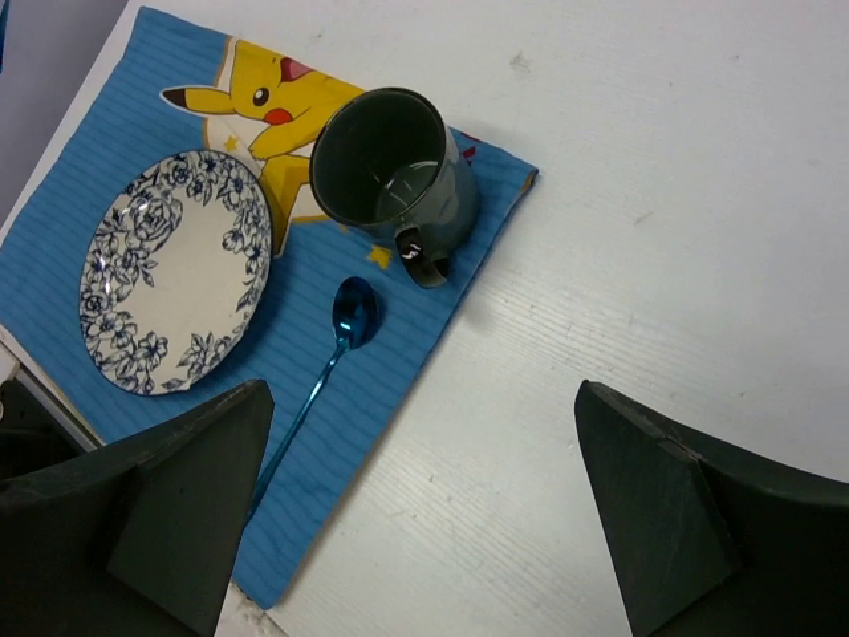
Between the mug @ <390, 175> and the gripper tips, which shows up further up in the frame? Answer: The mug @ <390, 175>.
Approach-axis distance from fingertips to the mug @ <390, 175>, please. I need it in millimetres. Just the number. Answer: 251
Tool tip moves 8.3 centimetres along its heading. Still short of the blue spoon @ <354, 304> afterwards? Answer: Yes.
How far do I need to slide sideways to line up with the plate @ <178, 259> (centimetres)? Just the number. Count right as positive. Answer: -21.3
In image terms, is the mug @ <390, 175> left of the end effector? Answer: Yes.
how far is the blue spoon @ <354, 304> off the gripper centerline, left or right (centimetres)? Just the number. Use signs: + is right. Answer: -4.6
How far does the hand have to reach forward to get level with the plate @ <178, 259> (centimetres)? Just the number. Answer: 25.3
